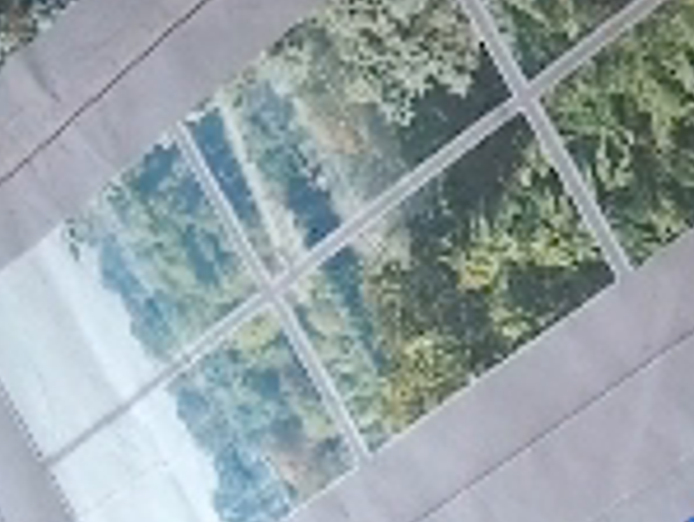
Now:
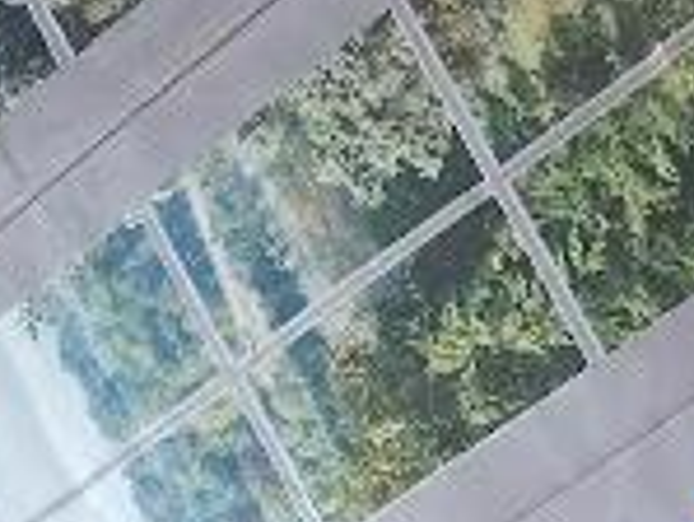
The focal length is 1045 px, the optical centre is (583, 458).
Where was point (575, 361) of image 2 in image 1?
[603, 274]
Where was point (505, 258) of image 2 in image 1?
[533, 174]
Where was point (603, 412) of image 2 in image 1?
[631, 324]
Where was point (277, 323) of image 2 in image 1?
[312, 241]
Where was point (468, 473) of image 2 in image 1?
[500, 384]
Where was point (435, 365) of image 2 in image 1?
[467, 281]
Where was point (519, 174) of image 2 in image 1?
[546, 90]
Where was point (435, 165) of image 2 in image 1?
[463, 82]
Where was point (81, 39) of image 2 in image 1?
out of view
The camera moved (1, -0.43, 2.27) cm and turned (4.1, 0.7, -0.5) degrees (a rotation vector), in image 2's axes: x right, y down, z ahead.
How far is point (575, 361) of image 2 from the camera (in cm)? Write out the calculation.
In image 1: (603, 274)
Lens distortion: small, but non-square pixels can throw off triangulation
Estimated depth: about 59.9 cm
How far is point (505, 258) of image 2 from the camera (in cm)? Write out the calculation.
In image 1: (533, 174)
Lens distortion: small, but non-square pixels can throw off triangulation
Estimated depth: about 60.5 cm
